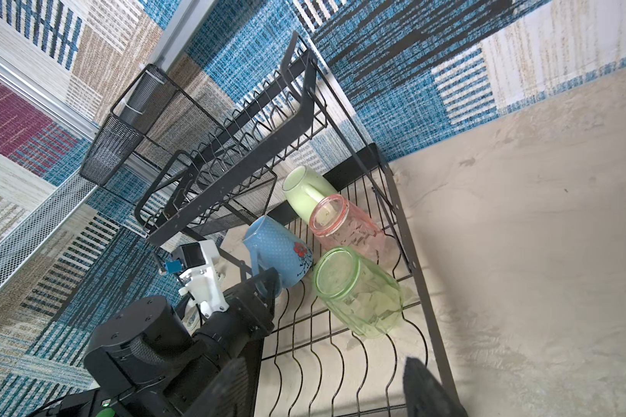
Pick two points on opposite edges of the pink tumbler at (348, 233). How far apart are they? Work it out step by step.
Real size: about 11.5 cm
Edges: (313, 209), (379, 254)
Size in the image = sqrt((379 - 313)^2 + (254 - 209)^2) = 80 px
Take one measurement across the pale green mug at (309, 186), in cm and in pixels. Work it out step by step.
Real size: about 7.1 cm
Edges: (291, 205), (321, 175)
Size in the image = sqrt((321 - 291)^2 + (205 - 175)^2) = 42 px
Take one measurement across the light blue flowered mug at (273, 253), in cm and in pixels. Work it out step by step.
Real size: about 11.4 cm
Edges: (246, 232), (302, 277)
Size in the image = sqrt((302 - 246)^2 + (277 - 232)^2) = 72 px
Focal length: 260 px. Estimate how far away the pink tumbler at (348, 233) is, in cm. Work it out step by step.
Distance from the camera = focal length * real size / size in the image = 260 * 11.5 / 80 = 37.4 cm
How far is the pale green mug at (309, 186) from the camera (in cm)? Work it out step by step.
Distance from the camera = focal length * real size / size in the image = 260 * 7.1 / 42 = 44.0 cm
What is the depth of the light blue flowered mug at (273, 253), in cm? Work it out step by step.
Distance from the camera = focal length * real size / size in the image = 260 * 11.4 / 72 = 41.2 cm
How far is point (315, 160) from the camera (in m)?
0.608
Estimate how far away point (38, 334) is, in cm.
57.7
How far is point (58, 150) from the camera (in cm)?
65.5
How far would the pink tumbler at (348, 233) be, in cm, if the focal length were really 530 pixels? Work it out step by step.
Distance from the camera = focal length * real size / size in the image = 530 * 11.5 / 80 = 76.2 cm
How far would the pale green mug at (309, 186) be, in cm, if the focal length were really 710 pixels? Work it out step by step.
Distance from the camera = focal length * real size / size in the image = 710 * 7.1 / 42 = 120.0 cm
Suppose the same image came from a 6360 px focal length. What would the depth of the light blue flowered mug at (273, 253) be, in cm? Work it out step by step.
Distance from the camera = focal length * real size / size in the image = 6360 * 11.4 / 72 = 1007.0 cm
